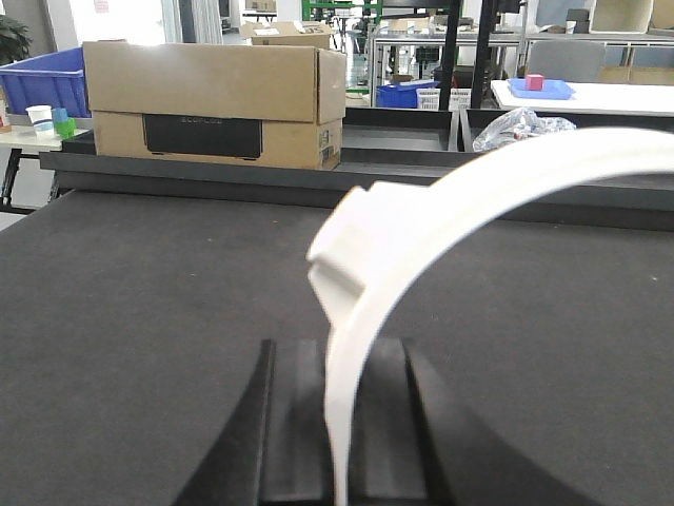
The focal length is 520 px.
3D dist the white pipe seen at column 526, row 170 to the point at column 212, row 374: 55.4 centimeters
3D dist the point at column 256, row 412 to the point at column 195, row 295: 67.5 centimeters
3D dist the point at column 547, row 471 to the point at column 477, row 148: 109.4 centimeters
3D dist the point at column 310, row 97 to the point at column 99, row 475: 69.4 centimeters
